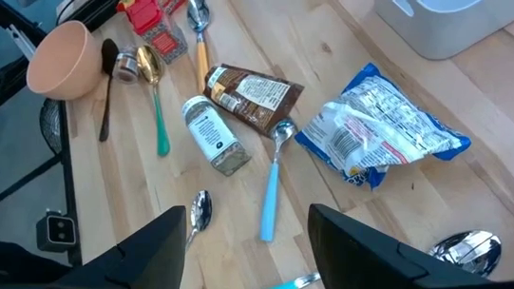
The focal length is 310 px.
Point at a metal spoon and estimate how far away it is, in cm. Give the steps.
Location: (284, 131)
Endpoints: (260, 238), (286, 119)
Apparent size = √((286 − 260)² + (238 − 119)²) = 122 px
Physical size ≈ 14.8 cm
Depth = focal length × physical size ÷ apparent size = 310 × 14.8 ÷ 122 = 37.6 cm
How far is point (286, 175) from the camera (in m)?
0.37
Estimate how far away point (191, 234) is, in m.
0.39
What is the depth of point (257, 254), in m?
0.35
